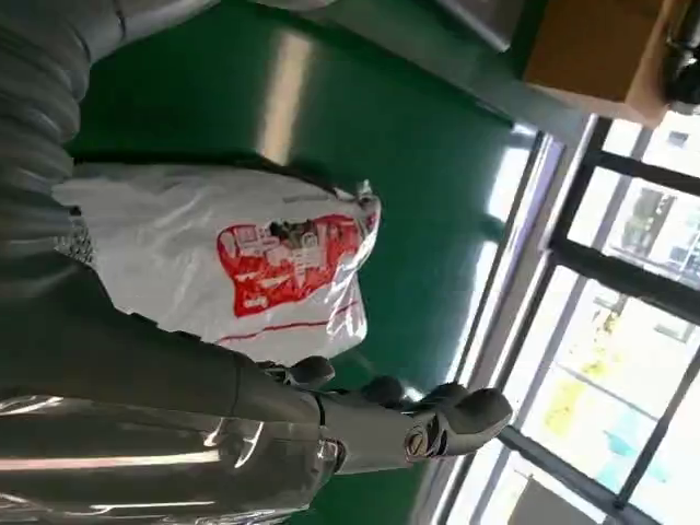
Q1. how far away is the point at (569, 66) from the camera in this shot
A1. Roughly 510 millimeters from the viewpoint.

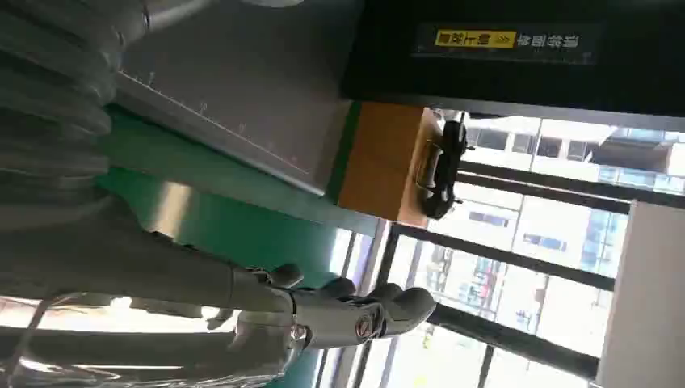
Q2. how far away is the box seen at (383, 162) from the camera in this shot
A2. Roughly 631 millimeters from the viewpoint.

